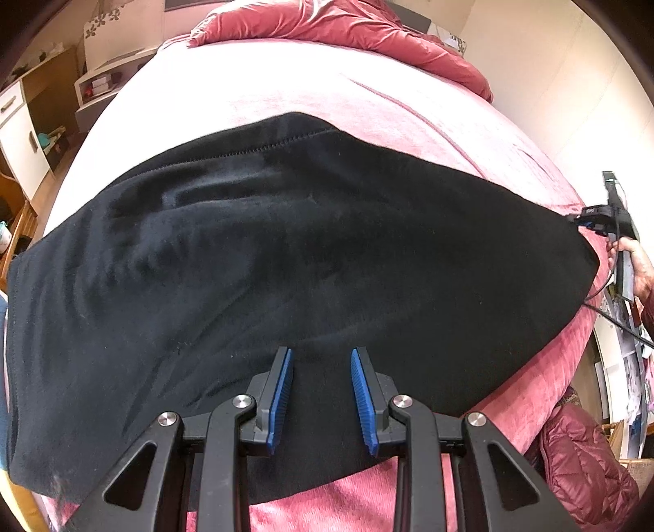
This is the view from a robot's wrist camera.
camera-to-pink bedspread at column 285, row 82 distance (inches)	12.4
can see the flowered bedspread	no
